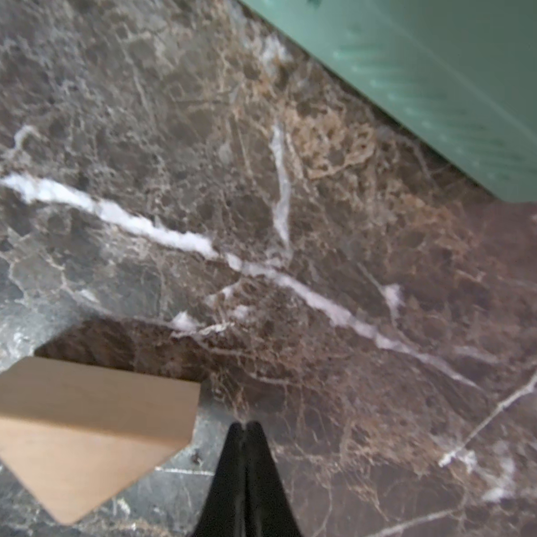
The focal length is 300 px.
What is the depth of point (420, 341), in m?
0.11
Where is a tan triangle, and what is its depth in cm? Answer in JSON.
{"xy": [81, 428], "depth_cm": 7.5}
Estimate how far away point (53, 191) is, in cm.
9.4
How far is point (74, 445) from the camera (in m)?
0.07
